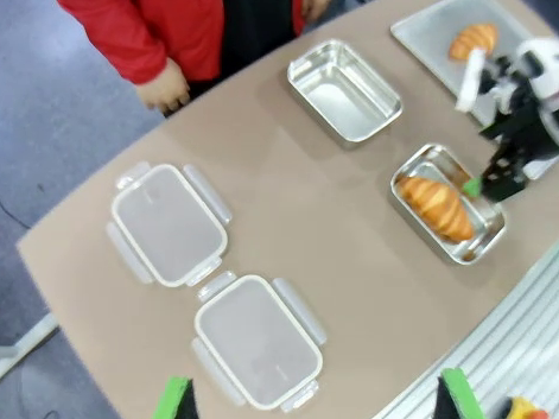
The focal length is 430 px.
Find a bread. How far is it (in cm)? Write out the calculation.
Pixel: (433, 200)
Endpoints: (412, 176), (469, 238)
Span in pixels = sqrt((469 - 412)**2 + (238 - 176)**2) = 84 px
Actual span ~ 13.7 cm
Depth = focal length * actual span / span in pixels = 430 * 13.7 / 84 = 70.1 cm
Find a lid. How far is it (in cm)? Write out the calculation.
Pixel: (167, 223)
Endpoints: (135, 250), (202, 200)
Span in pixels = sqrt((202 - 135)**2 + (250 - 200)**2) = 84 px
Actual span ~ 13.2 cm
Depth = focal length * actual span / span in pixels = 430 * 13.2 / 84 = 67.6 cm
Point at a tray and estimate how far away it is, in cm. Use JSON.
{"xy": [353, 101], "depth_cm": 72.1}
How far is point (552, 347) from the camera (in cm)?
82.5
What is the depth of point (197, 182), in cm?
66.4
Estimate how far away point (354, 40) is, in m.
0.75
